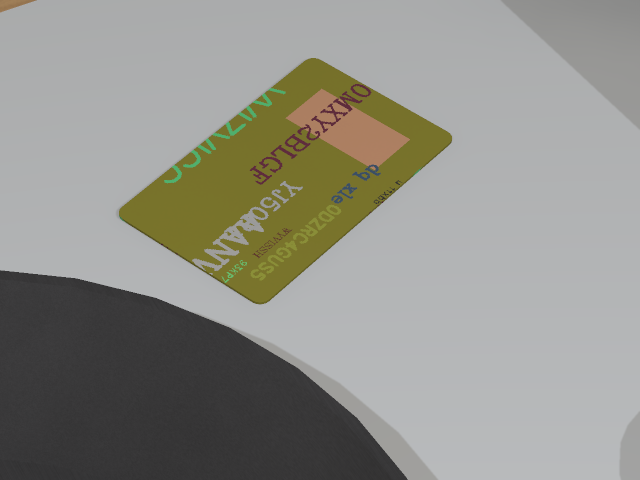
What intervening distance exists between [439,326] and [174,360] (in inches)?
3.48

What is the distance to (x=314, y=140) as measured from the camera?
72.9cm

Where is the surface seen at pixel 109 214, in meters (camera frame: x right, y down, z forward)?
(-0.059, -0.007, 0.709)

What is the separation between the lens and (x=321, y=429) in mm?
604

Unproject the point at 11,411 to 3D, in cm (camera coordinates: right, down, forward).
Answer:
(-7.7, 4.3, 63.9)

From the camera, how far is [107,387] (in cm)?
63.3

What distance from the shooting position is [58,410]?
638mm

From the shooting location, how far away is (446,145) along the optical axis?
0.73 metres

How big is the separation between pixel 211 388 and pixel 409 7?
191 mm

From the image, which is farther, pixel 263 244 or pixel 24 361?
pixel 263 244

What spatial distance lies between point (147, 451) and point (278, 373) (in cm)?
4.5

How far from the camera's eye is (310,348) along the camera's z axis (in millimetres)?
675

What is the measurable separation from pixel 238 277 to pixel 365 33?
4.21 inches

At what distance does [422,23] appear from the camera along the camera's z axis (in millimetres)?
766

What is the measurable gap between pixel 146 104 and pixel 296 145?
0.154ft

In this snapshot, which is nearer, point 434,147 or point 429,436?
point 429,436

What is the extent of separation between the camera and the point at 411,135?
73.1cm

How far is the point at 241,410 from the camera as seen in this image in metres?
0.62

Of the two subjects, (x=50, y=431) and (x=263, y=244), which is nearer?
(x=50, y=431)

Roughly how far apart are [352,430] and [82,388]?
77 mm

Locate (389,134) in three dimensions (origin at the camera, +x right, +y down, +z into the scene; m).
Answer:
(0.020, -0.030, 0.731)
